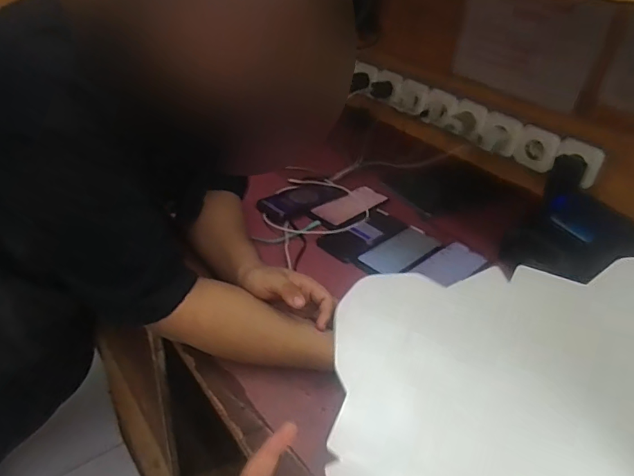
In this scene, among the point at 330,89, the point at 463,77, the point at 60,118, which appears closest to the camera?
the point at 60,118

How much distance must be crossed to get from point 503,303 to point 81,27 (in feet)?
1.914

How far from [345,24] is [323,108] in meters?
0.141

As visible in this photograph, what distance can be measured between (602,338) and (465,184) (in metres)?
0.822

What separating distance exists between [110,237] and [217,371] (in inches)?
13.24

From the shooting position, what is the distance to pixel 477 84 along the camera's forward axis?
103.0 centimetres

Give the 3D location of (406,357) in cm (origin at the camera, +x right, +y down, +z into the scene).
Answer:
(6.0, 8.0, 31.3)

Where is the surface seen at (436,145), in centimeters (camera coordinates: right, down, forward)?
(26.0, -20.0, 101.5)

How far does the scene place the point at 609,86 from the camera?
32.85 inches

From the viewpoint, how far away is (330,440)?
31.6cm

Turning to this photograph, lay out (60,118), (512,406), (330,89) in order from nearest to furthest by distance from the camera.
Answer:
1. (512,406)
2. (60,118)
3. (330,89)

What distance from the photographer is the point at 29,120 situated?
601mm

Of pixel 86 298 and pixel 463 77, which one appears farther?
pixel 463 77

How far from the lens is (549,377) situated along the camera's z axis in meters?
0.271

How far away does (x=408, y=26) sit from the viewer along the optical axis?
3.915 ft

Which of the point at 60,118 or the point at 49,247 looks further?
the point at 49,247

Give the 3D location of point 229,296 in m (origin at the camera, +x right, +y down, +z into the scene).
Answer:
(-0.101, 0.068, 0.540)

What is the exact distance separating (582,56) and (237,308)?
0.776 meters

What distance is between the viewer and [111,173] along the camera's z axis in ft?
2.392

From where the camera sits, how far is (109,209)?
74.0cm

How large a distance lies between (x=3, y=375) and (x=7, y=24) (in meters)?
0.594

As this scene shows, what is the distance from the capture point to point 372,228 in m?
0.822

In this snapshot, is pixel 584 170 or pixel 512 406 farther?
pixel 584 170
